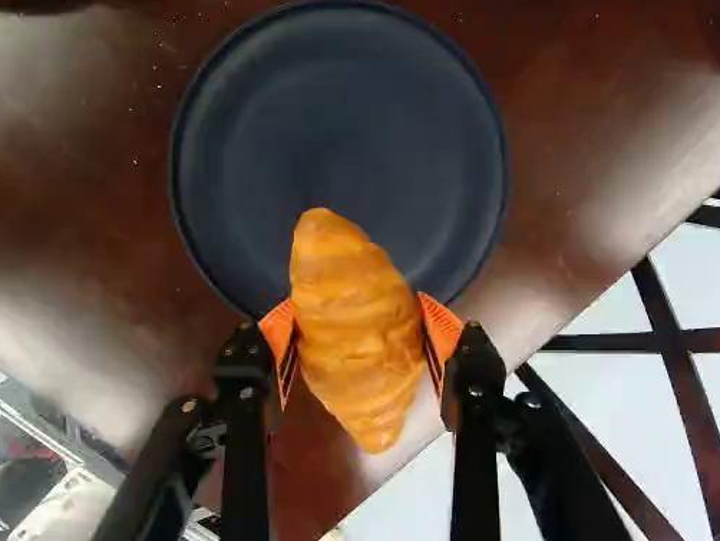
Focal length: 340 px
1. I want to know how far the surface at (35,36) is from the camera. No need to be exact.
About 24 centimetres from the camera.
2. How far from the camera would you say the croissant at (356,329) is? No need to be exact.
Looks like 15 centimetres.
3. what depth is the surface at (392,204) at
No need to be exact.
Looks like 27 centimetres.
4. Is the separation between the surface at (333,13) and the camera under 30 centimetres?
yes
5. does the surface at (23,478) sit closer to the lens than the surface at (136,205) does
no
